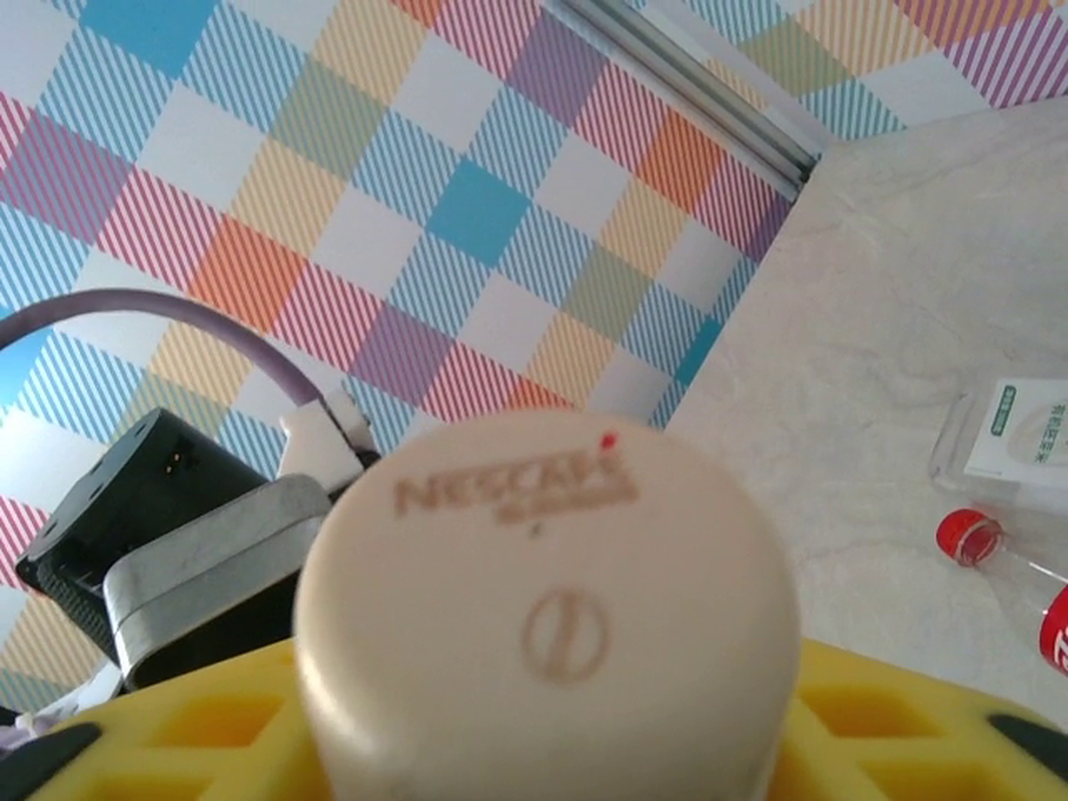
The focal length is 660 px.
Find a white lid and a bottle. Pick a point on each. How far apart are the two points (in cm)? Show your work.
White lid: at (546, 604), depth ≈ 5.4 cm
Bottle: at (1028, 588), depth ≈ 35.8 cm
Gap across the image ≈ 28.9 cm
Depth gap = 35.8 - 5.4 = 30.4 cm
Distance = sqrt(gap across the image^2 + depth gap^2) = sqrt(28.9^2 + 30.4^2) = 41.9 cm
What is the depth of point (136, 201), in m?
0.604
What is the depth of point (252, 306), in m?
0.652
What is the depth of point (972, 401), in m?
0.384
